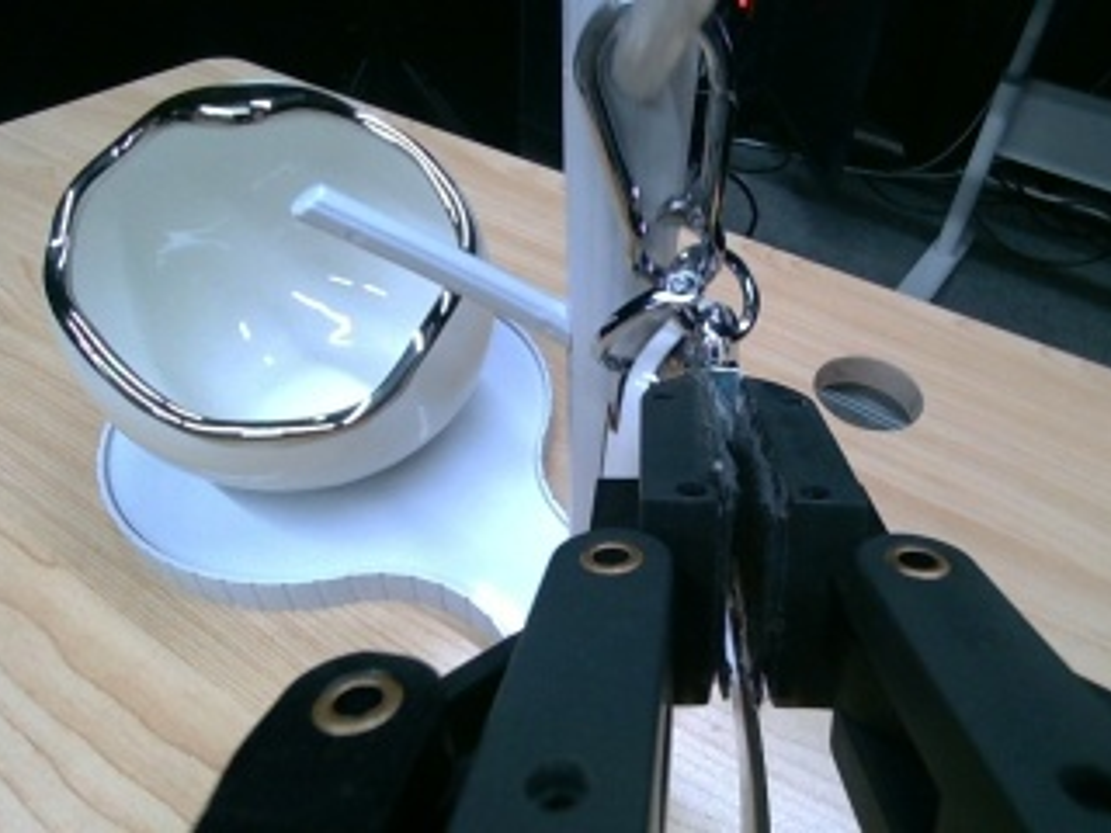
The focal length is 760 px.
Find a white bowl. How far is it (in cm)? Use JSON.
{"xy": [272, 355], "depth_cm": 28.8}
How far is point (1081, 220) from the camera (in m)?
1.74
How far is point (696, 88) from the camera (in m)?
0.10
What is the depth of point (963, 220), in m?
1.49
